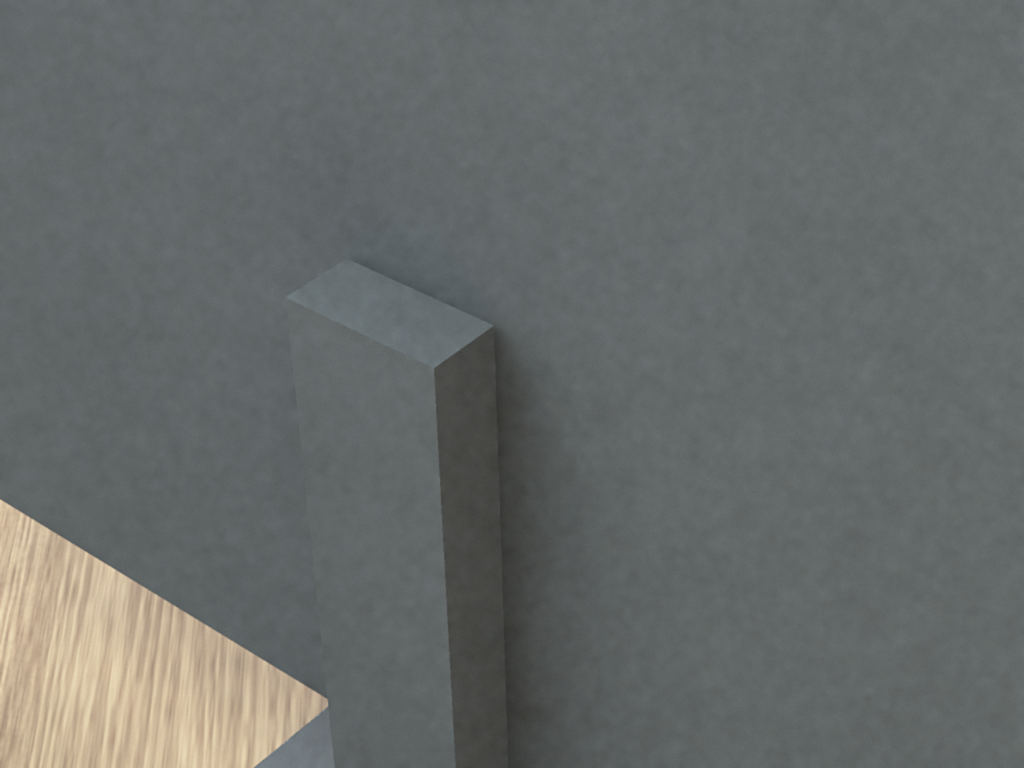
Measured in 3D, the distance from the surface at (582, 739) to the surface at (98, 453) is 0.222m.
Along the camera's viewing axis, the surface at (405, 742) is 0.649m out.
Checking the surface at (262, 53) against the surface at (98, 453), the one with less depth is the surface at (262, 53).
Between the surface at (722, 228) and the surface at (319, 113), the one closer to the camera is the surface at (722, 228).
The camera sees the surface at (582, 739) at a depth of 0.632m.
